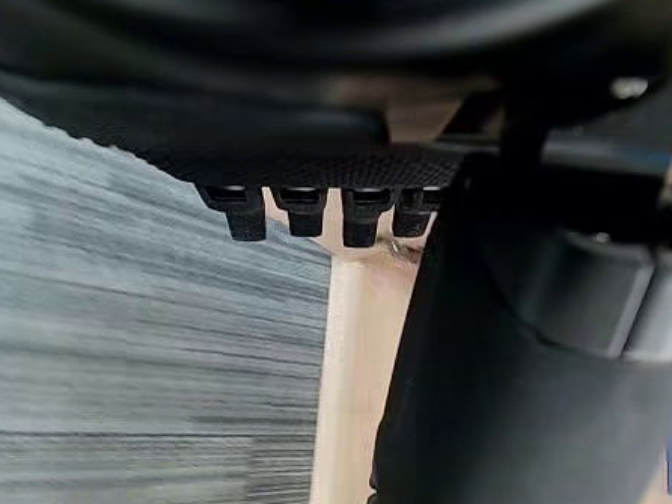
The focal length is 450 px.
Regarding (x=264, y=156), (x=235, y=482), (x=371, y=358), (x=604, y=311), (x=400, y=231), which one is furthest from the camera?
(x=371, y=358)

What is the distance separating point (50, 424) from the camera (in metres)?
0.489

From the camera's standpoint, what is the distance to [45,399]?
49.2cm

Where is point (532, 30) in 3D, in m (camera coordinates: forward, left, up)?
(0.043, -0.018, 0.019)

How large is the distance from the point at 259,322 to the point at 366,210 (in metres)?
0.568

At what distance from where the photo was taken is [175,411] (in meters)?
0.576

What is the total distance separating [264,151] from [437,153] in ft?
0.077

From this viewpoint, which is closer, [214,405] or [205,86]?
[205,86]

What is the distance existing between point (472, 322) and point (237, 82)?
1.34 inches

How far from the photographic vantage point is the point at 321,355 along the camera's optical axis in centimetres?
73.9

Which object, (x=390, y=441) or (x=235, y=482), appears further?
(x=235, y=482)

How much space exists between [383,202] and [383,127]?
2.95 inches

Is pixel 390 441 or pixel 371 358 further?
pixel 371 358

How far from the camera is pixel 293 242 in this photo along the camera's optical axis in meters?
0.744

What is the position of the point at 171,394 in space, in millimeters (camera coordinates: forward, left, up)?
(577, 219, -188)

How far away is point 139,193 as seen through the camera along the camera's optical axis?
1.993 feet

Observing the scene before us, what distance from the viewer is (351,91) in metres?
0.049

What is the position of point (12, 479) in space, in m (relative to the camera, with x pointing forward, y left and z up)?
(0.456, 0.349, -0.243)

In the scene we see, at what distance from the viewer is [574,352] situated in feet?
0.129

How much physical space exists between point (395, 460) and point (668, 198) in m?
0.043

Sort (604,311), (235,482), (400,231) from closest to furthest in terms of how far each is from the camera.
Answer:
(604,311) < (400,231) < (235,482)

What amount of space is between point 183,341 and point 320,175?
0.578m

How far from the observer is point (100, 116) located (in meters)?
0.059
